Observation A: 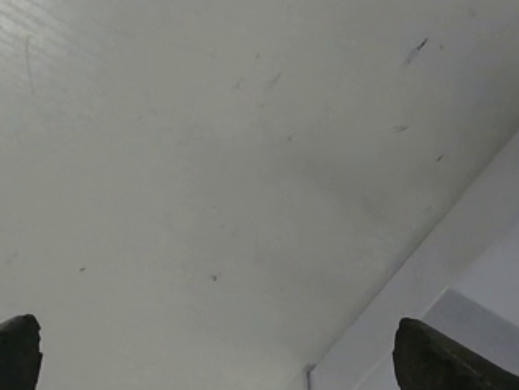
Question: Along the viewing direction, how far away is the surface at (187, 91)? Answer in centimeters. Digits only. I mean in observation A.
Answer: 23.4

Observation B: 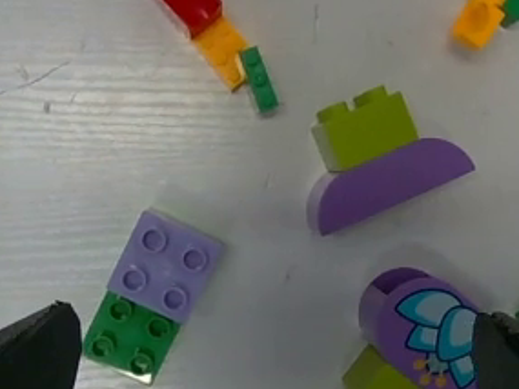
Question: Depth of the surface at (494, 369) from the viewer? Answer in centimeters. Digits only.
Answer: 13.1

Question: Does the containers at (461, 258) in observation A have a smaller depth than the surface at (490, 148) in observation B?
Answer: yes

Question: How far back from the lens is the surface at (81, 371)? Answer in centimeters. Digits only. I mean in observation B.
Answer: 28.6

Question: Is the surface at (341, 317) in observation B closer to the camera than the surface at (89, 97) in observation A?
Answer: no

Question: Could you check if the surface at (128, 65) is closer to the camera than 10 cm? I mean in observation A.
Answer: no

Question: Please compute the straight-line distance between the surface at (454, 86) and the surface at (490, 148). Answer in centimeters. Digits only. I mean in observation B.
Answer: 3.0

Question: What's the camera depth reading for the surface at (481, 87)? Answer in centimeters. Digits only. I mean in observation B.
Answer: 29.4

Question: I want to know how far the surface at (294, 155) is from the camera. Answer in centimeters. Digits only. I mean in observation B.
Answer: 28.9

